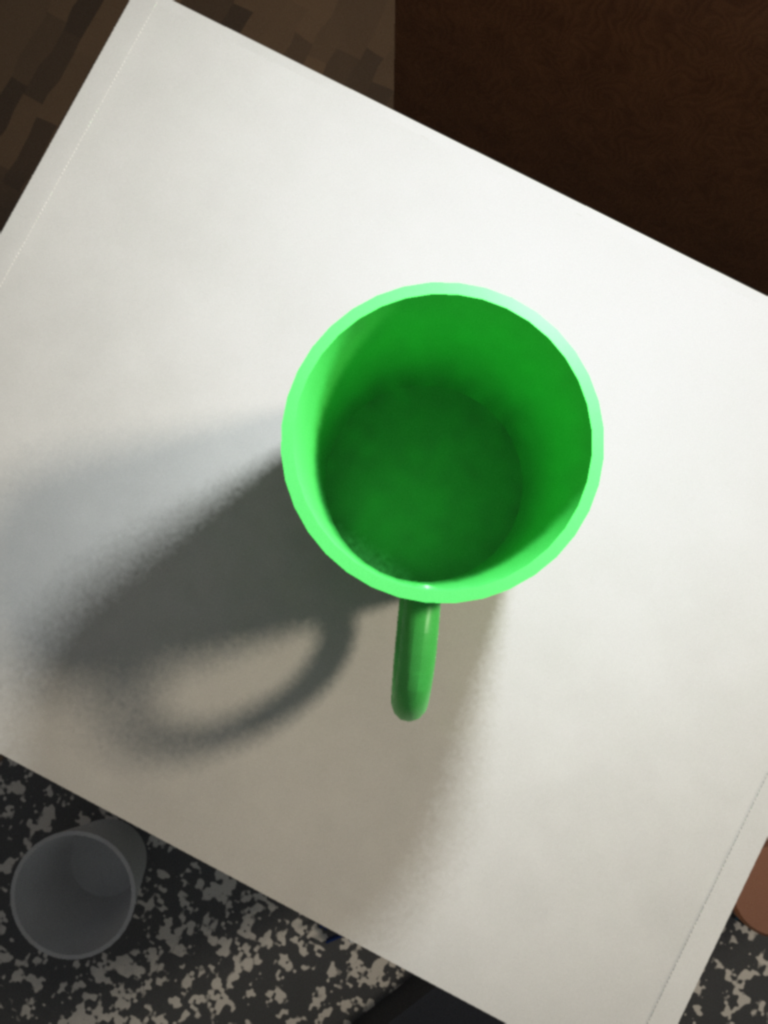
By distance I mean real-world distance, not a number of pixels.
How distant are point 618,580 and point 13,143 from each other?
4.455ft

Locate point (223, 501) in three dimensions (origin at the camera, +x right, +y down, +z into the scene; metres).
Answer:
(-0.060, -0.004, 0.322)

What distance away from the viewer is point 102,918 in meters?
0.65

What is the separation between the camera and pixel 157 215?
329mm

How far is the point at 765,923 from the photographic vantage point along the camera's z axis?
0.54 meters

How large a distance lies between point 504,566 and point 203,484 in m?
0.13

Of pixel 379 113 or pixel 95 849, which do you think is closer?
pixel 379 113

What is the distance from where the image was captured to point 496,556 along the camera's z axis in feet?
0.97

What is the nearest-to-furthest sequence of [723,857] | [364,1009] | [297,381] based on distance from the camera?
[297,381], [723,857], [364,1009]

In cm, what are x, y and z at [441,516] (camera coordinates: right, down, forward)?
(2.1, 0.2, 31.8)

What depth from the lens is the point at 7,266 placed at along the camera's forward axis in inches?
12.90

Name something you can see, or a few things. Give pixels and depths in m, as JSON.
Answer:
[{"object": "cup", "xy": [79, 888], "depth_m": 0.677}]

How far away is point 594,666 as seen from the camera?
31.8 centimetres

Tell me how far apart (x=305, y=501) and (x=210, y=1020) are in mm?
627

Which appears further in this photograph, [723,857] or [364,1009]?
[364,1009]

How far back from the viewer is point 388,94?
53.01 inches

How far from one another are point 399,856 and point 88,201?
27.1cm

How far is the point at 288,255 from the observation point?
1.077ft
